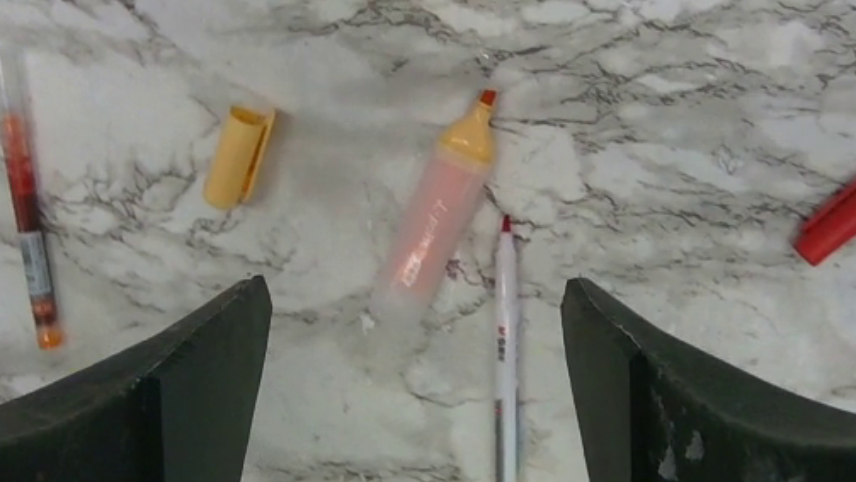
Input: If you traced a finger across the picture starting from its right side, would it hit the yellow-orange pen cap at (247, 131) after the thin white pen at (507, 416)?
A) yes
B) no
Output: A
Input: To slide the yellow-orange pen cap at (247, 131) horizontally in the image until it touches the thin white pen at (507, 416), which way does the yellow-orange pen cap at (247, 131) move, right or left?
A) left
B) right
Output: B
Input: If the left and right halves of the photo were swapped, would the red pen at (4, 63) end up in the right half?
A) yes
B) no
Output: A
